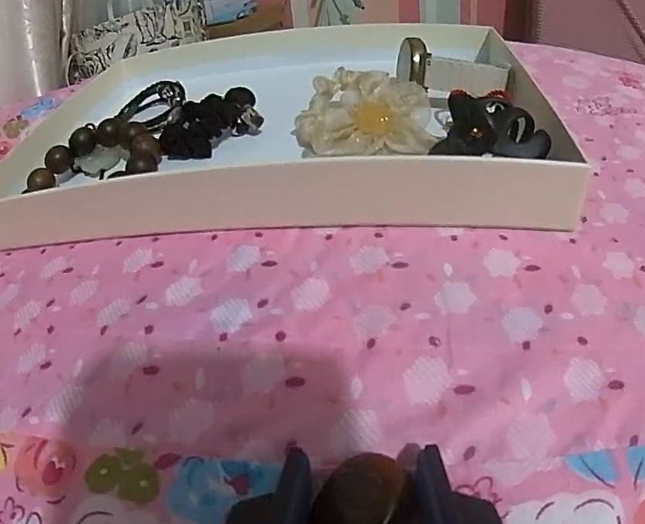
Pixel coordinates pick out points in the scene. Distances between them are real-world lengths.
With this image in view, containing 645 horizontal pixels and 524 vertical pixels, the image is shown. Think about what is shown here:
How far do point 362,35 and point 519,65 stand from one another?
0.489 ft

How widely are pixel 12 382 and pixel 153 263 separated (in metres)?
0.082

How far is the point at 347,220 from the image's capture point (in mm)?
206

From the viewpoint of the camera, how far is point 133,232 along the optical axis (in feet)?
0.733

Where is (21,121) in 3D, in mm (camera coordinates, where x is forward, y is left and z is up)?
(388, 293, 147)

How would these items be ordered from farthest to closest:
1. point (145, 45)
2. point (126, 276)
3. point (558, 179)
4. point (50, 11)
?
point (145, 45), point (50, 11), point (126, 276), point (558, 179)

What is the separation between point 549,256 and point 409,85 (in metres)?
0.130

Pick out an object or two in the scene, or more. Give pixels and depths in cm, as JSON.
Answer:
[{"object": "brown oval stone pendant", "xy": [360, 510], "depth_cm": 10.3}, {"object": "pink floral bedspread", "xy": [437, 323], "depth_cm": 16.0}]

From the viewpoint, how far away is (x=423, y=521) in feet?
0.306

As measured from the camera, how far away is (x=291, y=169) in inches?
7.55

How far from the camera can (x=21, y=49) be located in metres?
0.546

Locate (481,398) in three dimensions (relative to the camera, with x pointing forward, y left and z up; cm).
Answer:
(13.5, -4.8, -4.1)

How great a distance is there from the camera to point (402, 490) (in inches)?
4.17

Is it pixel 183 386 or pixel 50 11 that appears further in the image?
pixel 50 11

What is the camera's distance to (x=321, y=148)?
248 mm

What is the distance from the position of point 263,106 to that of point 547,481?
0.292 meters

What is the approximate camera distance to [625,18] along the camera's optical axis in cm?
75.1

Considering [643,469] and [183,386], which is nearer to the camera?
[643,469]
